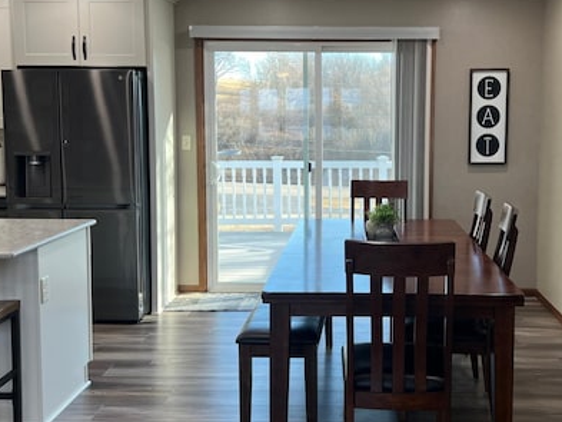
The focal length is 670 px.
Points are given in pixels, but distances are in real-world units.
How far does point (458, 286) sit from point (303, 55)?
3.10m

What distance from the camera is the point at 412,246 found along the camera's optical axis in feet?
7.68

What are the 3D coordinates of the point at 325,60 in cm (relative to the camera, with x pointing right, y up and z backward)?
(35, 118, -526)

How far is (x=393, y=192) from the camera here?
4473mm

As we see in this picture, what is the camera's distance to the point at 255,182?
216 inches

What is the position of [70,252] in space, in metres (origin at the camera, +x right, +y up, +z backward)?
(-1.05, -0.21, -3.53)

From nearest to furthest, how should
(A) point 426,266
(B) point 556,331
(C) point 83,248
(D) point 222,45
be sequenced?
1. (A) point 426,266
2. (C) point 83,248
3. (B) point 556,331
4. (D) point 222,45

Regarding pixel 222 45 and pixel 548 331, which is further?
pixel 222 45

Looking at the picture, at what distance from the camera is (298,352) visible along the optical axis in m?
3.02

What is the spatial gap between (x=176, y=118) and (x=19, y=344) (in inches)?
102

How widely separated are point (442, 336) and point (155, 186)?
261 centimetres

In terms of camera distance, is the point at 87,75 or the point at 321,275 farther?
the point at 87,75

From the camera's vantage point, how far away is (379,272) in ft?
7.75

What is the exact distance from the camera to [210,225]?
18.2 ft

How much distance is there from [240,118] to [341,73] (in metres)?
0.87

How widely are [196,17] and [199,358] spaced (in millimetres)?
2642

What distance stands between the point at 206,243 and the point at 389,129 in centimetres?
174

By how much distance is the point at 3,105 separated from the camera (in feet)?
15.7

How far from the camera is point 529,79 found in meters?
5.04

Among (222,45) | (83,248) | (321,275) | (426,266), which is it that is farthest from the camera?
(222,45)

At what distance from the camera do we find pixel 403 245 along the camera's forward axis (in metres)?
2.35

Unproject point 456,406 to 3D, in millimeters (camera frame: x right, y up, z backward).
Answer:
(875, -974, -3321)

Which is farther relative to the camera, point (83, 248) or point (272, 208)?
point (272, 208)
